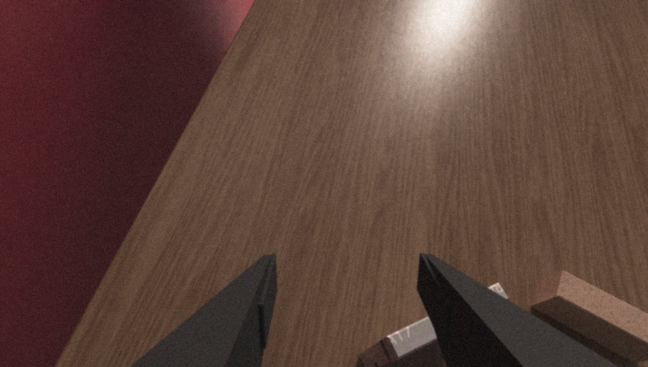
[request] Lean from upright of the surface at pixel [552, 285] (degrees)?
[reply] 0
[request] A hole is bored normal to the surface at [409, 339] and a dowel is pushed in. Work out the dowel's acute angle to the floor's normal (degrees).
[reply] 0
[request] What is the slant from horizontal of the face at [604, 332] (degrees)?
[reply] 90
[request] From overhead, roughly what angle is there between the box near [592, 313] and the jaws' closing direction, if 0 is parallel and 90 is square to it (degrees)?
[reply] 31
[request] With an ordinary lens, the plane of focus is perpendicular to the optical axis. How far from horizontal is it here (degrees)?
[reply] 31
